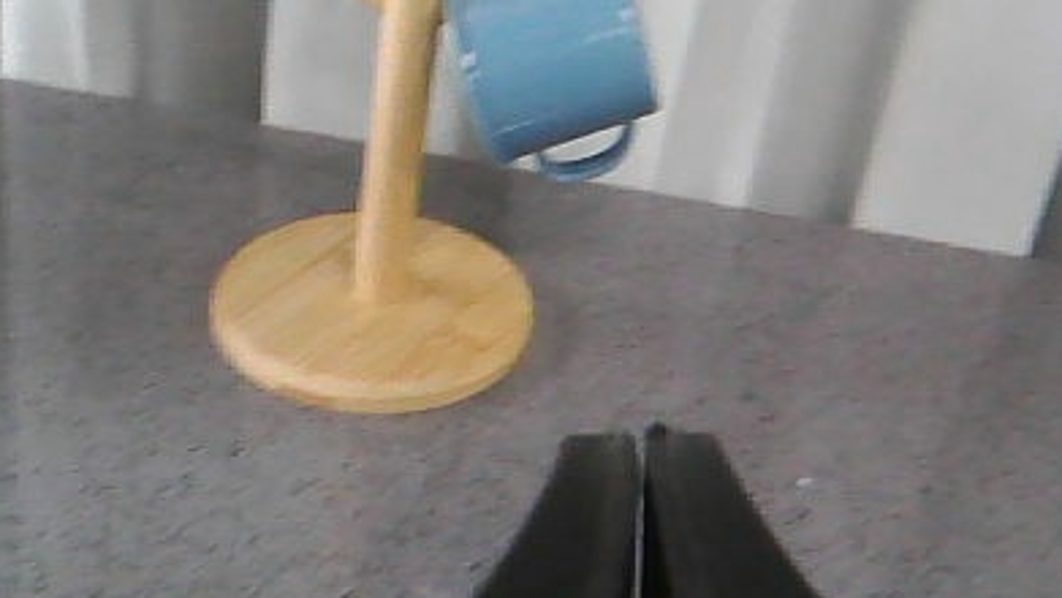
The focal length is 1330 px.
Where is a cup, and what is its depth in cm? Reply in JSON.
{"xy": [550, 36], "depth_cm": 48.7}
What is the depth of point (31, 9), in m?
0.68
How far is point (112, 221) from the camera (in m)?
0.59
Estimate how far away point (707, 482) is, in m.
0.10
